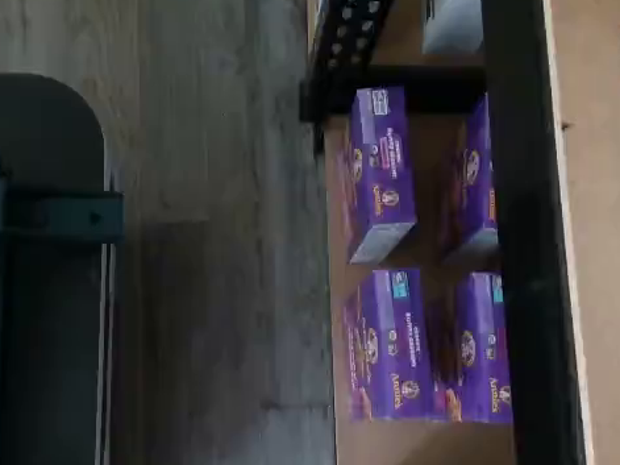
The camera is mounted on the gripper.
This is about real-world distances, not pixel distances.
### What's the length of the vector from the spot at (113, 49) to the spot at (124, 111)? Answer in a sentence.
Measured point to point, the spot at (113, 49) and the spot at (124, 111) are 3.6 inches apart.

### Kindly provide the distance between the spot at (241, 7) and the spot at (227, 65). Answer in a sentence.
A string stretched from the spot at (241, 7) to the spot at (227, 65) would measure 3.5 inches.

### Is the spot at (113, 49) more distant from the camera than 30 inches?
Yes

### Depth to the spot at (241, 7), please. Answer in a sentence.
The camera is separated from the spot at (241, 7) by 43.6 inches.

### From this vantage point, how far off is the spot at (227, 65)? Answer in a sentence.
From the lens, the spot at (227, 65) is about 42.7 inches away.

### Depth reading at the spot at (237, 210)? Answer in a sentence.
In camera coordinates, the spot at (237, 210) has a depth of 40.8 inches.

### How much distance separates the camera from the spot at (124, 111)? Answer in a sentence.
The z-distance from the camera to the spot at (124, 111) is 41.6 inches.

